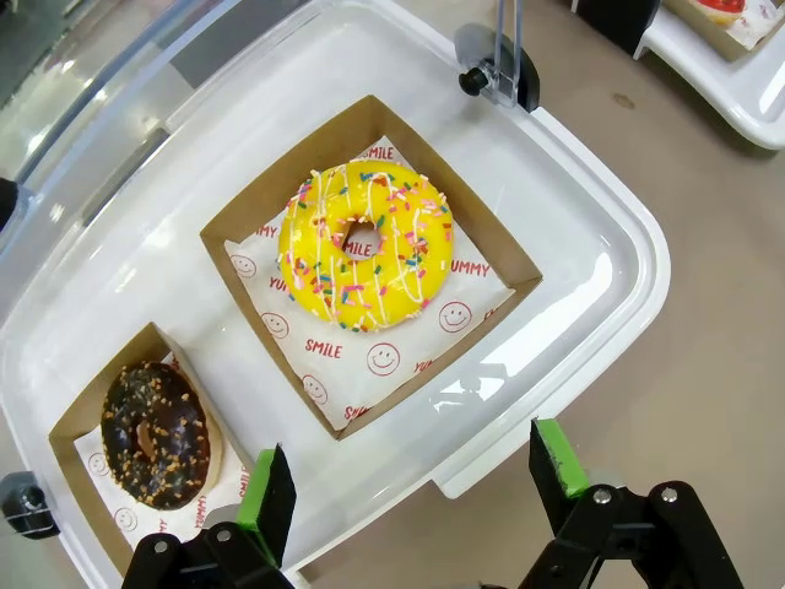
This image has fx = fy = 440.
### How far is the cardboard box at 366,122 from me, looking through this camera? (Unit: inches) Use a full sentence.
From the viewpoint of this photo, the cardboard box at 366,122 is 9.6 inches away.

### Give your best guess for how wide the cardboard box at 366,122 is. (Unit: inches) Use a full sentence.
The cardboard box at 366,122 measures 5.3 inches across.

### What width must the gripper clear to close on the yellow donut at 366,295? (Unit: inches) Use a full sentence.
Measured across, the yellow donut at 366,295 comes to 3.5 inches.

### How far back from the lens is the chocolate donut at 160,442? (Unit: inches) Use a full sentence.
Relative to the camera, the chocolate donut at 160,442 sits at a depth of 8.5 inches.

